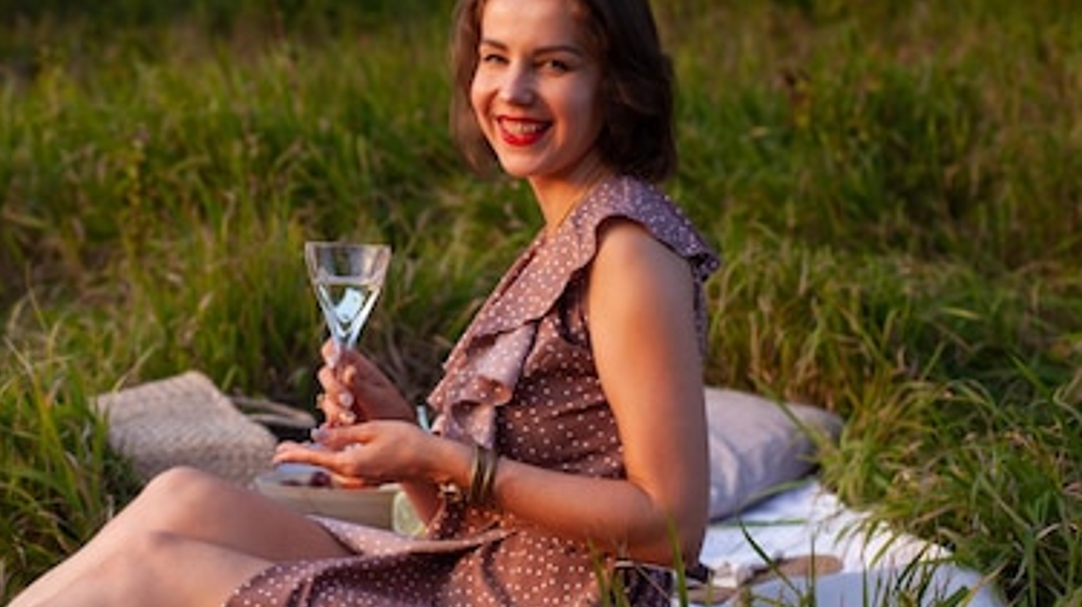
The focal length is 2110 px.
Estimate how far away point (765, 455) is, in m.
4.58
